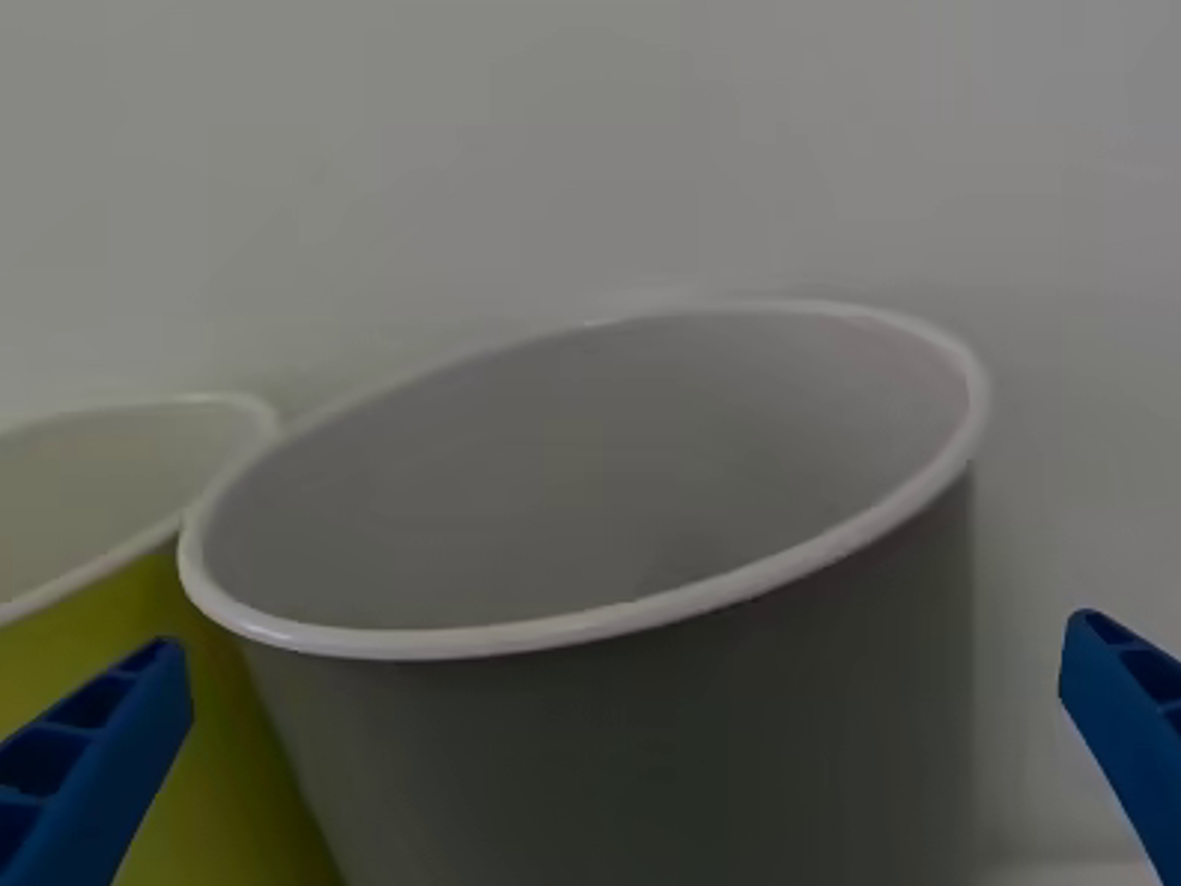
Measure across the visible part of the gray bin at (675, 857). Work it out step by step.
Physical span: about 16.2 cm
Edges: (305, 787), (970, 787)
Span in pixels = 970 - 305 = 665 px
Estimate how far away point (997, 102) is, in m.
0.353
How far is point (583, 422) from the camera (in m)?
0.399
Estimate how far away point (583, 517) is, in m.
0.404
